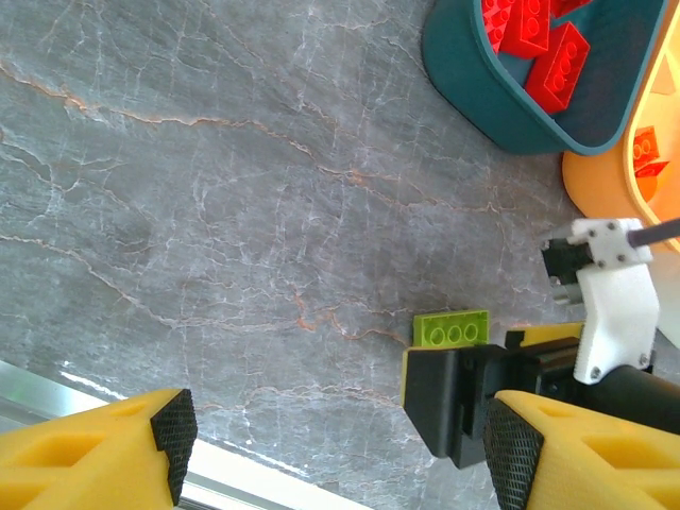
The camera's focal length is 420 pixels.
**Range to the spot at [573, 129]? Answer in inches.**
Roughly 12.7 inches from the viewpoint.

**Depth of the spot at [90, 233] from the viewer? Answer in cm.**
Estimated at 20.9 centimetres.

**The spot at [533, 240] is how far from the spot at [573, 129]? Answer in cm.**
I'd say 9.4 centimetres.

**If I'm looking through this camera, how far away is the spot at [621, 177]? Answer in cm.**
The camera is 31.6 centimetres from the spot at [621, 177].

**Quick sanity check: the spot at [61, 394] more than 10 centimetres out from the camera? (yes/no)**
Yes

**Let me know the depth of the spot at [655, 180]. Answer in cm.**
Approximately 38.3 centimetres.

